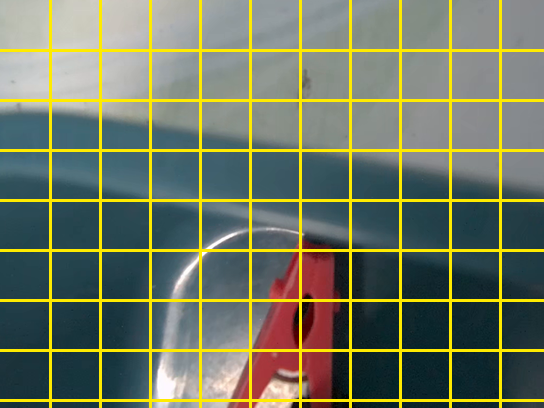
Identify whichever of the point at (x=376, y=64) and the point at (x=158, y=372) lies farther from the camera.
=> Depth comparison of the point at (x=376, y=64) and the point at (x=158, y=372): the farther is the point at (x=158, y=372).
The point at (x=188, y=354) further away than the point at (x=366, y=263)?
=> Yes
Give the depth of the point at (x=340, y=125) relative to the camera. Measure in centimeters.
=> The point at (x=340, y=125) is at a depth of 9.2 cm.
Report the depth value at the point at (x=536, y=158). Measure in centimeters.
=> The point at (x=536, y=158) lies at roughly 7.6 cm from the camera.
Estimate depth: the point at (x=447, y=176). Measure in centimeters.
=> The image puts the point at (x=447, y=176) at a depth of 8.3 cm.
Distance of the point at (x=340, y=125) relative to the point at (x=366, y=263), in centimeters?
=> The segment joining the point at (x=366, y=263) and the point at (x=340, y=125) has a length of 3.4 cm.
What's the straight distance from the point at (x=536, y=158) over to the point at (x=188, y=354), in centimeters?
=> The vector from the point at (x=536, y=158) to the point at (x=188, y=354) has a length of 10.7 cm.
